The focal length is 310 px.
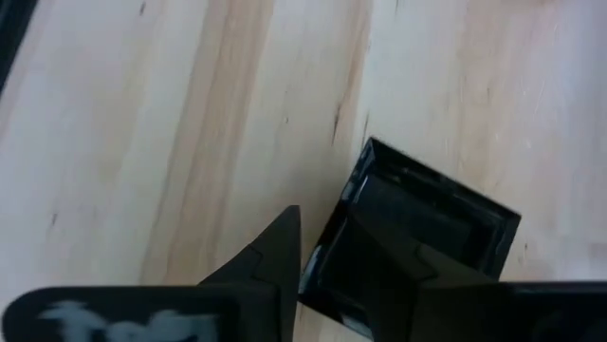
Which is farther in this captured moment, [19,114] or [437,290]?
[19,114]

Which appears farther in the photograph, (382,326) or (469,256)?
(469,256)

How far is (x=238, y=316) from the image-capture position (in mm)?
34

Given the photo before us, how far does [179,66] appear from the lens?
13.9 centimetres

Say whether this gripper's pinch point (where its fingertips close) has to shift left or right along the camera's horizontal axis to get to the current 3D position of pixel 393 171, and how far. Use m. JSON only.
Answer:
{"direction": "right", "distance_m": 0.025}

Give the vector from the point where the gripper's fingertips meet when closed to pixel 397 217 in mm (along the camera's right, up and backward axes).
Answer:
(27, 0, -11)

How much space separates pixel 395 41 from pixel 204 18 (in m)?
0.09

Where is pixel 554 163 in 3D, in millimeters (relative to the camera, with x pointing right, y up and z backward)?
(112, 3, -135)

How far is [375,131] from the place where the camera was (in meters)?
0.14

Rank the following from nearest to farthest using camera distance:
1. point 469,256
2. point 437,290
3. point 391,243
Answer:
1. point 437,290
2. point 391,243
3. point 469,256

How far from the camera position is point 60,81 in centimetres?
13.9

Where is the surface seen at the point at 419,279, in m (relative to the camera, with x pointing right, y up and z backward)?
(0.023, -0.022, -0.061)

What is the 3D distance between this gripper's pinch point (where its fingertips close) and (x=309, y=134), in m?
0.04

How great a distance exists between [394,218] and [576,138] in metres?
0.10

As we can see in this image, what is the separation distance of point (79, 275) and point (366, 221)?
11.9 centimetres

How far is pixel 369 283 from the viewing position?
0.280 ft

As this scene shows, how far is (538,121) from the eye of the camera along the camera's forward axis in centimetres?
13.8

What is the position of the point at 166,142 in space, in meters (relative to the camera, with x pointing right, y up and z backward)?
(-0.059, 0.012, -0.135)

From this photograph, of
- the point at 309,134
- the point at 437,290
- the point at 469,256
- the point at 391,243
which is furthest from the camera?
the point at 309,134

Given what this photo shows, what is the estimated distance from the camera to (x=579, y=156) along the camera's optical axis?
0.14 metres

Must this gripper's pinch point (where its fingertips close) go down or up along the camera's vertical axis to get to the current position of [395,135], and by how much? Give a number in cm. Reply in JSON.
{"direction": "up", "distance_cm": 3.4}

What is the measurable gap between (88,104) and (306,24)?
0.10 metres

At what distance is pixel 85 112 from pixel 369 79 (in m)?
0.13

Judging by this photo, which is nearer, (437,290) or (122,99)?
(437,290)

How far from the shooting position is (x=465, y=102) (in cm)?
13.9

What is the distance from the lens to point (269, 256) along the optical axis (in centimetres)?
6.9

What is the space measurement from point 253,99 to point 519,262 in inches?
5.21
